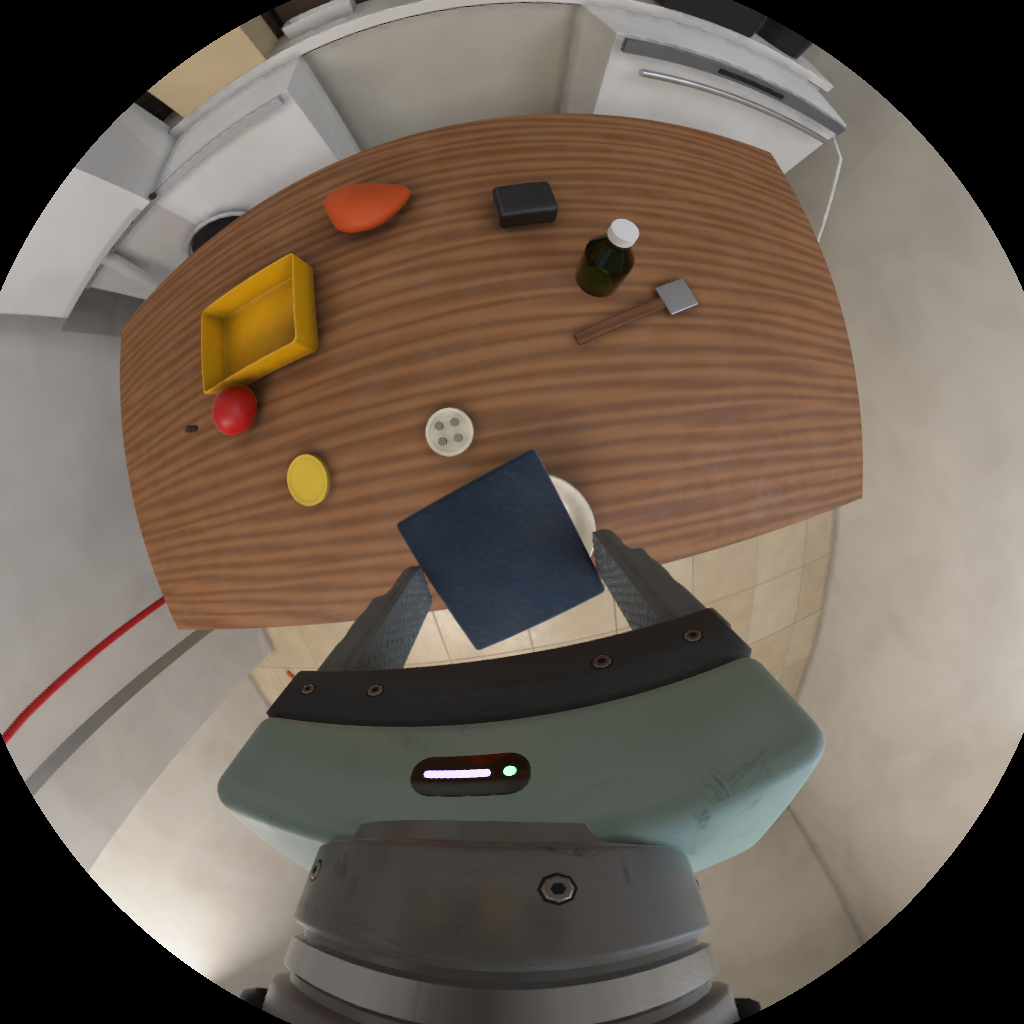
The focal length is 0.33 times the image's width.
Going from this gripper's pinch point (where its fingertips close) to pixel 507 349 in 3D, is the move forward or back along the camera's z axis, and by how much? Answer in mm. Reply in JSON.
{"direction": "forward", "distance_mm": 204}

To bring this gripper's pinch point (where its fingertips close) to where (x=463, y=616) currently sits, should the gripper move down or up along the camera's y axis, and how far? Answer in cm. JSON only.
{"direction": "down", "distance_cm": 2.8}

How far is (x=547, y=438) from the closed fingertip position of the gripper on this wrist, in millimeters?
265

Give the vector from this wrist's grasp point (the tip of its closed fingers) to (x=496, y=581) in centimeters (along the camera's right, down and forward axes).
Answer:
(-0.7, 0.6, -0.4)

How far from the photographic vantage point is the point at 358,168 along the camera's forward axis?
30.3 cm

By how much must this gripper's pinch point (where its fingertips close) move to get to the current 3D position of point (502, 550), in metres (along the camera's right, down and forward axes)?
(-0.004, -0.011, -0.008)

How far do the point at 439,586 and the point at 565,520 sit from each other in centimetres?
7.7

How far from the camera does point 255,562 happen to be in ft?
1.49

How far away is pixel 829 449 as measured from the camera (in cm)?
40.9

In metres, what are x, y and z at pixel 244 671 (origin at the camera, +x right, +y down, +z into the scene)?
(-1.330, 0.793, 1.163)

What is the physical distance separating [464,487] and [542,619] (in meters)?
0.09

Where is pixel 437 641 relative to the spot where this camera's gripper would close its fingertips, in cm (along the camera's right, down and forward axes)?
(-32.8, 54.1, 120.4)

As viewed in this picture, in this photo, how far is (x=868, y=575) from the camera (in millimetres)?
1015

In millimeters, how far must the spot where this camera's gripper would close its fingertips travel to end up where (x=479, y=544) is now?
23

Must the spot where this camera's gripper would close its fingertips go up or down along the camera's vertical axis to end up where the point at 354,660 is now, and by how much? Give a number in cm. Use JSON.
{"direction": "down", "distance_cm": 1.8}

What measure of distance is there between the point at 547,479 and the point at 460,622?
3.71 inches

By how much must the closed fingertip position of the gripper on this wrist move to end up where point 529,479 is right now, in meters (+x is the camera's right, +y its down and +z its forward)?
(0.010, -0.048, -0.015)

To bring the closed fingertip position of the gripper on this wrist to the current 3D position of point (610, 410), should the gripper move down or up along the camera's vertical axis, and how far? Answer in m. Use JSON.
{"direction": "up", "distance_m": 0.161}

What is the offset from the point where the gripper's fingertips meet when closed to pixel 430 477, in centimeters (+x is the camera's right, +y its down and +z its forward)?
(-10.4, -7.6, 24.1)

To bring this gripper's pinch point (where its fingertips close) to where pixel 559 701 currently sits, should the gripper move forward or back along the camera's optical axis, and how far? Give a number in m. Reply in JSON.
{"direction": "back", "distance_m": 0.129}
